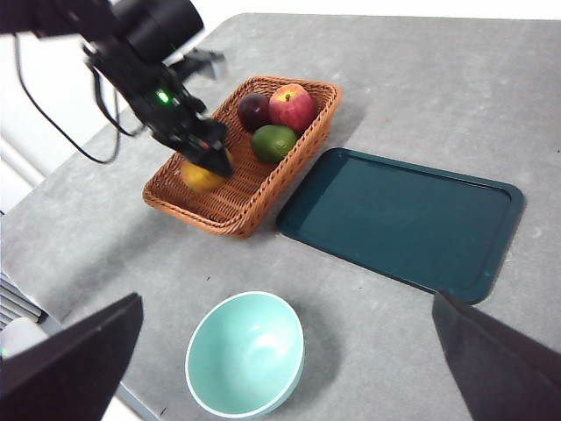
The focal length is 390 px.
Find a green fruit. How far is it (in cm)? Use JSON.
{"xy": [273, 140], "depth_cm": 55.7}
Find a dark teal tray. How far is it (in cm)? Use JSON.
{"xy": [431, 228], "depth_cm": 46.0}
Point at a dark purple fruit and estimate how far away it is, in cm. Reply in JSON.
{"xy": [252, 107], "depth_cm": 60.7}
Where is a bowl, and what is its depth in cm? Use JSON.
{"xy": [244, 360], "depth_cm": 42.7}
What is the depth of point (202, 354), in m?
0.409
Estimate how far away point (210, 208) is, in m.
0.582
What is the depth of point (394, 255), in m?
0.452
